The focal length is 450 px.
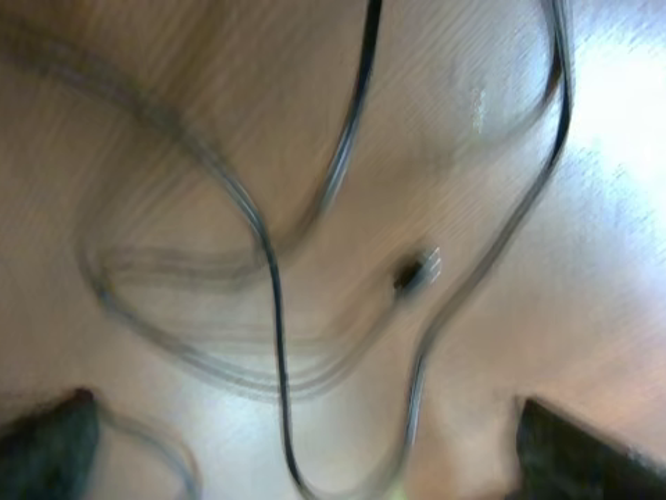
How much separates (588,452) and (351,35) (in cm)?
12.8

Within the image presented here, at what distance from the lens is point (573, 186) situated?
0.610 feet

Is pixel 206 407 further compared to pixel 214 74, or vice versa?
pixel 206 407

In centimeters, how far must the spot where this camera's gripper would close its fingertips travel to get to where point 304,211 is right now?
9.8

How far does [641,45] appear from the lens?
0.510 ft

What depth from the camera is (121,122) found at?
0.15m

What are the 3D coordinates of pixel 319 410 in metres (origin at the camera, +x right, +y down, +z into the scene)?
(-0.008, 0.091, 0.255)

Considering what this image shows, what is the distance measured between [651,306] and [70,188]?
272mm

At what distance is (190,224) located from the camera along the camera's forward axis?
17.6 centimetres

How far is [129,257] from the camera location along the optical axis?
182 millimetres

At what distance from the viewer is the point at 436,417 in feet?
0.89

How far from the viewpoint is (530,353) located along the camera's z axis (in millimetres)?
245

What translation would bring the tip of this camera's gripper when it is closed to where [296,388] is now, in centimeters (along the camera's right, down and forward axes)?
(-1.5, 4.0, 14.7)

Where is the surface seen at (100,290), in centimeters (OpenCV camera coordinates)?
(-10.1, 1.8, 19.0)

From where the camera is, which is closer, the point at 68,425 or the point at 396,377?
the point at 68,425

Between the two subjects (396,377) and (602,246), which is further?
(396,377)

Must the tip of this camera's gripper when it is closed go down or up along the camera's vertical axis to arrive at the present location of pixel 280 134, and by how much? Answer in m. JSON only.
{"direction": "up", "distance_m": 0.076}

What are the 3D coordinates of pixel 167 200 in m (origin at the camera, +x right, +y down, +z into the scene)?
(-0.064, -0.019, 0.169)

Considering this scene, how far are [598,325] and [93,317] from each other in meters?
0.25

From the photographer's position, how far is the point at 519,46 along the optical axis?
15.1 cm

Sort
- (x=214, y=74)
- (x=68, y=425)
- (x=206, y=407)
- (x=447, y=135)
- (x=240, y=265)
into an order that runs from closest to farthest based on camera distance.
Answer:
(x=68, y=425) < (x=214, y=74) < (x=447, y=135) < (x=240, y=265) < (x=206, y=407)

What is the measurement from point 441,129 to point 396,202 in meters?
0.03

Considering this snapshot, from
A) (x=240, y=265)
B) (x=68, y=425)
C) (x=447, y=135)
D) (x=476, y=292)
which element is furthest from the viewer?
(x=476, y=292)

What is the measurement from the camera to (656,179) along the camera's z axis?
188 millimetres

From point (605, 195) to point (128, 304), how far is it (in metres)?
0.21

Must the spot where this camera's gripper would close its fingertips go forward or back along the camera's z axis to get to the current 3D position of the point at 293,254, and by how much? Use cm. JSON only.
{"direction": "forward", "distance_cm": 9.5}

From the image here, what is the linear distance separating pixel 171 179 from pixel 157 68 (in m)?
0.04
